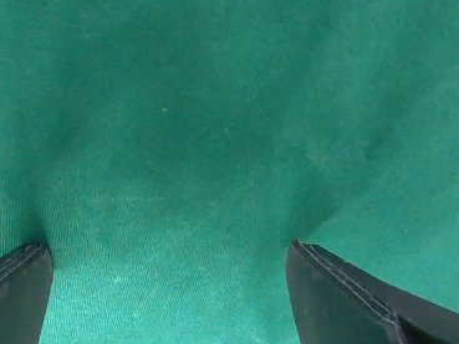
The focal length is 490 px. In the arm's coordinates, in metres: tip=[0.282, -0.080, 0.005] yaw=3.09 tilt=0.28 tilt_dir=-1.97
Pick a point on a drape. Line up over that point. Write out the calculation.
Drape: at (171, 138)
Spot straight below the gripper: (158, 247)
Offset right in the image ≈ 0.003 m
Offset up in the image ≈ 0.038 m
Image right, in the arm's axes = (cos(yaw), sin(yaw)) = (cos(3.09), sin(3.09)) = (-0.999, 0.052)
Image up, in the arm's axes = (-sin(yaw), cos(yaw)) = (-0.052, -0.999)
Move = offset right × image right + offset up × image up = 0.003 × (-0.999, 0.052) + 0.038 × (-0.052, -0.999) = (-0.005, -0.038) m
Goal = tip + move = (0.282, -0.080) + (-0.005, -0.038) = (0.277, -0.118) m
Distance to move = √((-0.005)² + (-0.038)²) = 0.038 m
Lined up already (within 0.02 m)? 0.038 ≥ 0.02, so no
